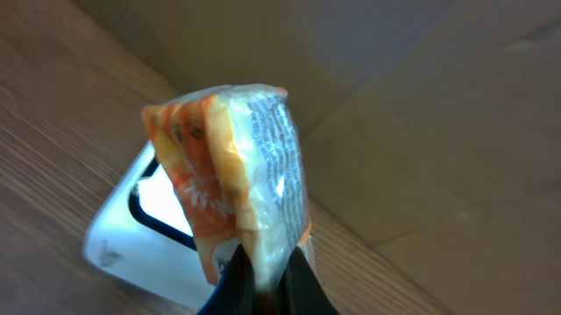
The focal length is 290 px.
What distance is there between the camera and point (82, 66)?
0.254m

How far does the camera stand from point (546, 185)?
0.196 meters

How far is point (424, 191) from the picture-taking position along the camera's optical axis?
248 mm

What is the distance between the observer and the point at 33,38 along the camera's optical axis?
0.245 metres

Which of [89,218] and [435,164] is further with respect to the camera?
[435,164]

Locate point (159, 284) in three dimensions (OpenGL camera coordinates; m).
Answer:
(-0.076, -0.082, -0.180)

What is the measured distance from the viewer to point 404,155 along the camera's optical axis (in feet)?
0.772

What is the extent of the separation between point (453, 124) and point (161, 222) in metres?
0.204

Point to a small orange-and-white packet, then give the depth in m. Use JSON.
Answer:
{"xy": [237, 166], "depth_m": 0.068}

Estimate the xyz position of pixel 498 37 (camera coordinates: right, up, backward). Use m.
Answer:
(0.124, 0.067, -0.159)

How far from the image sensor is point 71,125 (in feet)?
0.742

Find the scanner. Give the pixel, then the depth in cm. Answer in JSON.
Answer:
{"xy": [118, 241], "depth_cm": 15.8}

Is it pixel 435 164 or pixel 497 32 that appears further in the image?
pixel 435 164

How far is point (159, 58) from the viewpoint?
0.961ft

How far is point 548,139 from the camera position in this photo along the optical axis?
7.03 inches

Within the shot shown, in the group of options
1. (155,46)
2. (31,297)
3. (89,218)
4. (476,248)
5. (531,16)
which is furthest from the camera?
(155,46)

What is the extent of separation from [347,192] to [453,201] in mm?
94

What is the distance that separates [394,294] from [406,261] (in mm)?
40

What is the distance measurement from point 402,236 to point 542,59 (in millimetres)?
198
